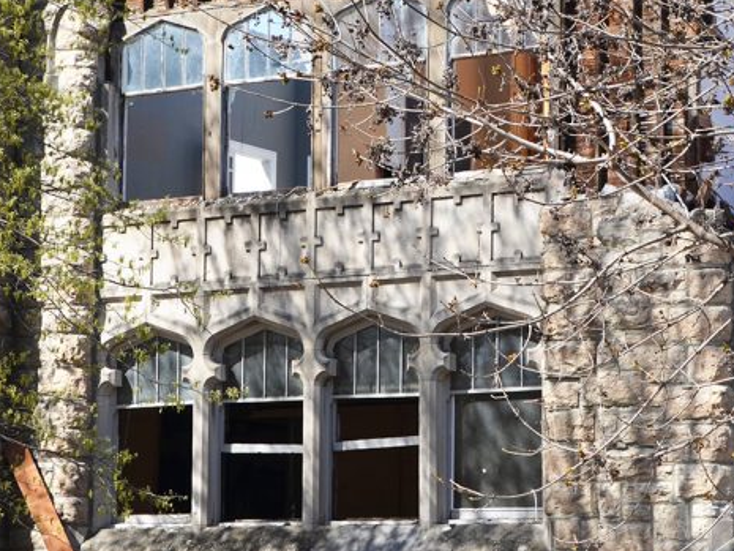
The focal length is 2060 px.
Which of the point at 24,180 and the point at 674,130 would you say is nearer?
the point at 674,130

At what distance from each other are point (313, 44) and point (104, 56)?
8930mm

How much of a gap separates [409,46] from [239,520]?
8.22 meters

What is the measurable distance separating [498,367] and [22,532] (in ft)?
17.9

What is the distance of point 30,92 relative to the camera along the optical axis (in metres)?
17.4

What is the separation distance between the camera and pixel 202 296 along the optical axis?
19856 millimetres

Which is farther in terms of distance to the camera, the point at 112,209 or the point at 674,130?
the point at 112,209

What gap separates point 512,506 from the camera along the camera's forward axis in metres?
18.5

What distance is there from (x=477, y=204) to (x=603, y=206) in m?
1.39

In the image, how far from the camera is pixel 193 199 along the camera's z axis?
20149 millimetres

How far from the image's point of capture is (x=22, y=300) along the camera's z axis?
20.9 m

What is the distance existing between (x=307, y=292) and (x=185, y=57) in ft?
9.88

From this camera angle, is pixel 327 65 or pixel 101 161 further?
pixel 101 161

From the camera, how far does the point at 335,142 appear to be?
64.4ft

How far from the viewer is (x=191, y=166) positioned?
20.8m

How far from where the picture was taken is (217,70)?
20.5 m

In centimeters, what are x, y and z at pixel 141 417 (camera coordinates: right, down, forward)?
(-225, 142, 2057)

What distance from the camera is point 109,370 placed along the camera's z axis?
66.7 feet

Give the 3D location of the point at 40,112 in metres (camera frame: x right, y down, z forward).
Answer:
(-2.86, -1.42, 17.96)

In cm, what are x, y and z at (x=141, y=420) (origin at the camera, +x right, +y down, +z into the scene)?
(-225, 145, 2057)

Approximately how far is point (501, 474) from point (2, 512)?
190 inches
